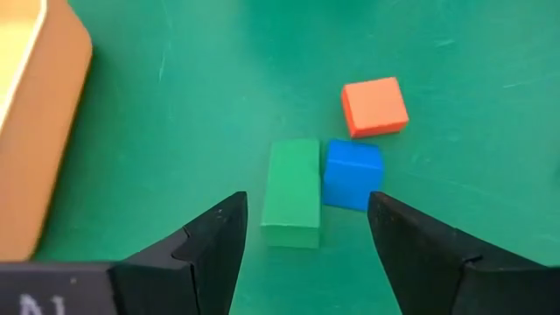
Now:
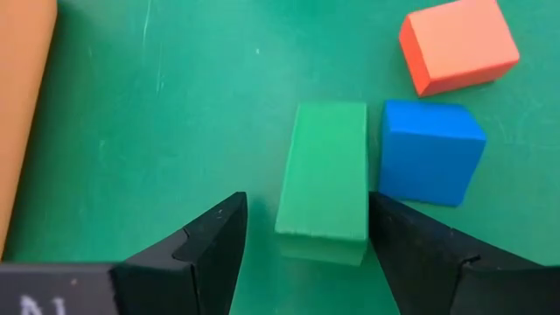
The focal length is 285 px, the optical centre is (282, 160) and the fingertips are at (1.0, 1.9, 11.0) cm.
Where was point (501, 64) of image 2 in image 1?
[398, 122]
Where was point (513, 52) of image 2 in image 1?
[405, 116]
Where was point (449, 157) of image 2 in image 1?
[364, 179]
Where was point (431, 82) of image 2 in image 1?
[357, 131]
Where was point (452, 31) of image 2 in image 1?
[370, 99]
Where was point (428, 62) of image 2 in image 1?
[355, 118]
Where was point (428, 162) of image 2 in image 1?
[352, 181]
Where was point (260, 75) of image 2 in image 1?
[245, 116]
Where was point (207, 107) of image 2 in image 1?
[205, 135]
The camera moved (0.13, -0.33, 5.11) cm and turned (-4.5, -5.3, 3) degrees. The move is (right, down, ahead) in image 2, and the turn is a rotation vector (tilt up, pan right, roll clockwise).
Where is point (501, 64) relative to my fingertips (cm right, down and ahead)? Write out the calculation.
In image 1: (398, 122)
Lens distortion: small
With the camera's turn undone = (398, 122) rotated by (4.5, 5.3, -3) degrees = (429, 90)
Shift in x = 429 − 501 = -72 px
Pixels from centre = 429 − 282 = 147 px
Depth = (focal length × move right − pixels from centre × move ahead) ÷ shift = (285 × 0.13 − 147 × 5.11) ÷ (-72) = (37.05 − 751.17) ÷ (-72) = -714.12 ÷ (-72) = 9.9 cm
Right of the camera ≈ 7.8 cm
Down from the camera ≈ -3.4 cm
Offset = (right, down, depth) − fingertips = (7.8, -3.4, 9.9) − (1.0, 1.9, 11.0) = (6.8, -5.3, -1.1) cm
Would the fingertips close on that exact spot? no
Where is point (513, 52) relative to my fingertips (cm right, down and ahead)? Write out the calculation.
In image 1: (405, 116)
Lens distortion: small
With the camera's turn undone = (405, 116) rotated by (4.5, 5.3, -3) degrees = (437, 83)
Shift in x = 437 − 513 = -76 px
Pixels from centre = 437 − 282 = 155 px
Depth = (focal length × move right − pixels from centre × move ahead) ÷ shift = (285 × 0.13 − 155 × 5.11) ÷ (-76) = (37.05 − 792.05) ÷ (-76) = -755 ÷ (-76) = 9.9 cm
Right of the camera ≈ 8.2 cm
Down from the camera ≈ -3.8 cm
Offset = (right, down, depth) − fingertips = (8.2, -3.8, 9.9) − (1.0, 1.9, 11.0) = (7.2, -5.7, -1.1) cm
Would the fingertips close on that exact spot? no
